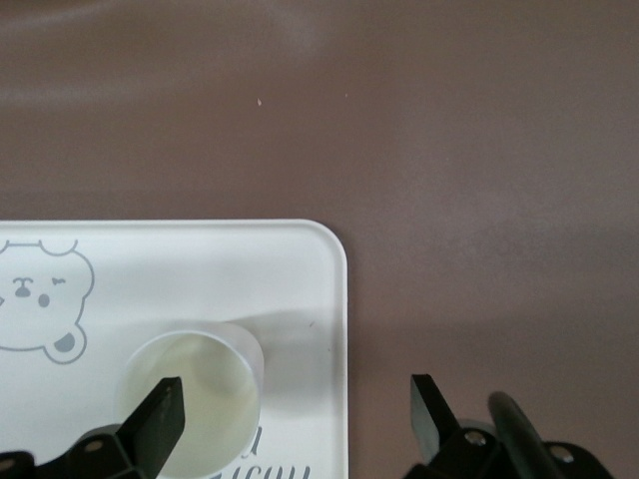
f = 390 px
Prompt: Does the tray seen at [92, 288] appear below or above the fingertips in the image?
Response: Above.

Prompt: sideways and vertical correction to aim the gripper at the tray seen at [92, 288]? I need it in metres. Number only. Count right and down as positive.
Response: -0.155, -0.011

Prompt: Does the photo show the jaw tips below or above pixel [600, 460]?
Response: Above.

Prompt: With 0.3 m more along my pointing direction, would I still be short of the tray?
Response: Nope.

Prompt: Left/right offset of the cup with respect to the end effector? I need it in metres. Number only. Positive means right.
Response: -0.064

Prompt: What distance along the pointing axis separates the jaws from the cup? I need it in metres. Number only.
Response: 0.110

